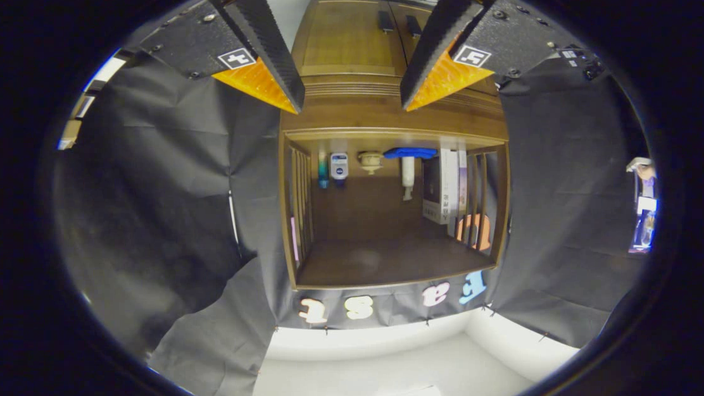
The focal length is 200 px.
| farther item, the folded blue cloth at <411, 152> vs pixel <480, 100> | The folded blue cloth at <411, 152> |
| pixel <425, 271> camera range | 490 millimeters |
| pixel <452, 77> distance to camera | 82 millimeters |
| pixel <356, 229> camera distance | 772 millimeters |
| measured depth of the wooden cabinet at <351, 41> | 340 millimeters |
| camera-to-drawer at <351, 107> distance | 368 millimeters |
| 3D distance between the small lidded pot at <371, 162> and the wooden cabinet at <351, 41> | 441 millimeters |
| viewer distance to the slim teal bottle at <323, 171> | 720 millimeters |
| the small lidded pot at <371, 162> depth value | 664 millimeters |
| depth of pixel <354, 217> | 766 millimeters |
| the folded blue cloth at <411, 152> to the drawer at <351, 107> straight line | 299 millimeters |
